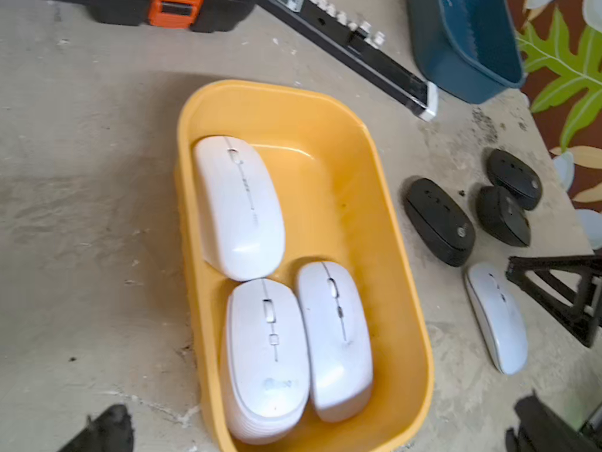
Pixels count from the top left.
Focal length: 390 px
Coming at the white mice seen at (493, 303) from the side nearest the gripper: is that from the right or left in the image? Return JSON. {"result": "left"}
Setting something down next to the white mice but not between the white mice and the white mouse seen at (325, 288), which side of the white mice should it go, left or right? Return JSON. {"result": "right"}
